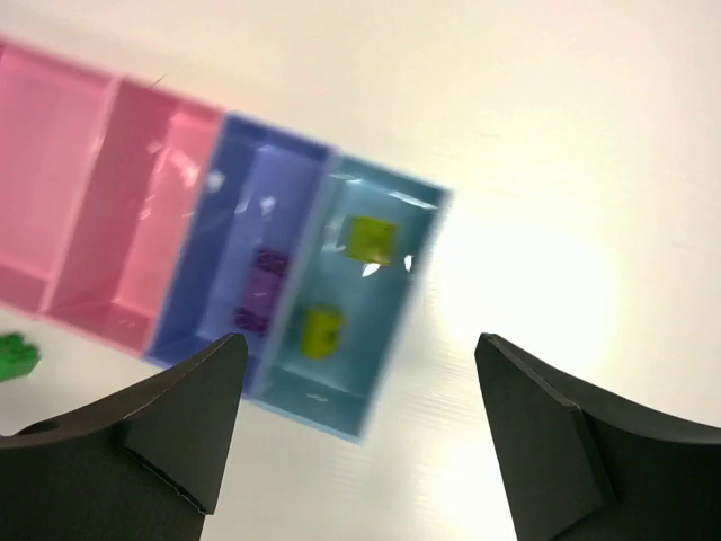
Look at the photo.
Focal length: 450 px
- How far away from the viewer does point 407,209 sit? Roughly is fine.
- It's roughly 33 centimeters from the lens.
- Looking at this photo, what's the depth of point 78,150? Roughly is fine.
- Depth: 35 centimeters.
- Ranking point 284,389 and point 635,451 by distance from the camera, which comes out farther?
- Point 284,389 is the more distant one.
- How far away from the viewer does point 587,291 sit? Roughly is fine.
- Depth: 33 centimeters.
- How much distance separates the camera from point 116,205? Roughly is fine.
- Maybe 31 centimeters.
